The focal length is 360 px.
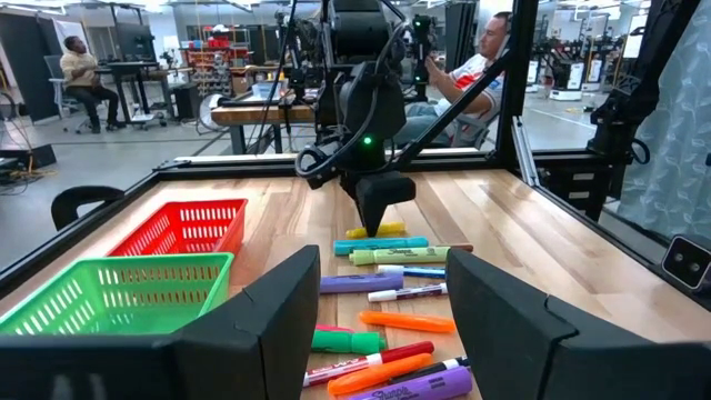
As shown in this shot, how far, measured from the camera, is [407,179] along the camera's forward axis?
0.408 m

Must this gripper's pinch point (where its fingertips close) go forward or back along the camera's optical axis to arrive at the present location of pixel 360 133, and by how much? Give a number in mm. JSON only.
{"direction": "forward", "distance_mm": 249}

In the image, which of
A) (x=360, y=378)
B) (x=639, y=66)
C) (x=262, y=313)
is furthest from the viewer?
(x=639, y=66)

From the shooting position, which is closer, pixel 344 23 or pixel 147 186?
pixel 344 23

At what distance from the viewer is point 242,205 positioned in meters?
0.479

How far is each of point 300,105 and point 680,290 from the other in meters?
1.651

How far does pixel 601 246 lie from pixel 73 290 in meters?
0.602

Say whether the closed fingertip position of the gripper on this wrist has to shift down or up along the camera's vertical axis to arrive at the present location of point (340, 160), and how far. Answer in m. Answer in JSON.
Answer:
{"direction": "up", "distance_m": 0.071}

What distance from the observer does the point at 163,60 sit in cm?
441.5

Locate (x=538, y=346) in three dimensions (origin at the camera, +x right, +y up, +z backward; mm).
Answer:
(32, -25, -63)

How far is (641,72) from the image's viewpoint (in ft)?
2.264

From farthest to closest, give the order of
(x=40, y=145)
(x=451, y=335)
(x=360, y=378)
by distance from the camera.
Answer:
1. (x=40, y=145)
2. (x=451, y=335)
3. (x=360, y=378)

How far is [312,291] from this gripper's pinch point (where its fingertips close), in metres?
0.029

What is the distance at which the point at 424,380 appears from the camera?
0.865 feet

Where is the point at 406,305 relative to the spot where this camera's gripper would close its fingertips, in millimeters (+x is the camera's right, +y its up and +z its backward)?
(39, -84, -258)

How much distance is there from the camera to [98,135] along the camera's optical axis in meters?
4.808

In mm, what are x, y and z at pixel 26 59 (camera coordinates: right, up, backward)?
(-3935, 1717, -4238)

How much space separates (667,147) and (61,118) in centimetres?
630.8

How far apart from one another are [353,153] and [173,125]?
558.5 centimetres

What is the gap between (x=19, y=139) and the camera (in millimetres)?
3699

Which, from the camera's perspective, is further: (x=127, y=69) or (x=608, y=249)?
(x=127, y=69)

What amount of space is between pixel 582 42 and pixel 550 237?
4.639 metres

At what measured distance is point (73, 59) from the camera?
4.145 m

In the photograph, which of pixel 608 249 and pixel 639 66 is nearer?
pixel 608 249

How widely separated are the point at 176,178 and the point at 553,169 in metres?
0.813

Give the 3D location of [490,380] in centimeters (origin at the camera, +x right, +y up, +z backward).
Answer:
(3.0, -3.9, -8.0)

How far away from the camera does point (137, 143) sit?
4.282 m
